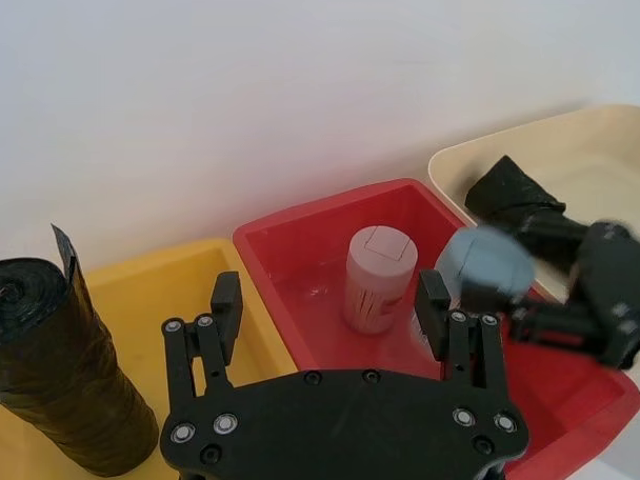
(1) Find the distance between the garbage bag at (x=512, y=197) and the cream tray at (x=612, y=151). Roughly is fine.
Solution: 260 mm
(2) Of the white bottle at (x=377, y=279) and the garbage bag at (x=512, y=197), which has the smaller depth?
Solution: the white bottle
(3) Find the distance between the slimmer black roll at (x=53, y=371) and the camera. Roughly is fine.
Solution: 165 mm
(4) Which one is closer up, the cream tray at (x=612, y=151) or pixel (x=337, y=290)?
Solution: pixel (x=337, y=290)
